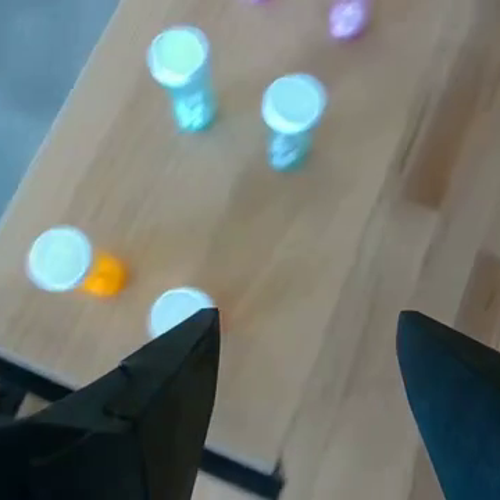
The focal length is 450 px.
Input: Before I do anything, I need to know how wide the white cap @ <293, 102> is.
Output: about 2.9cm
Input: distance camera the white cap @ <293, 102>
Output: about 20.9cm
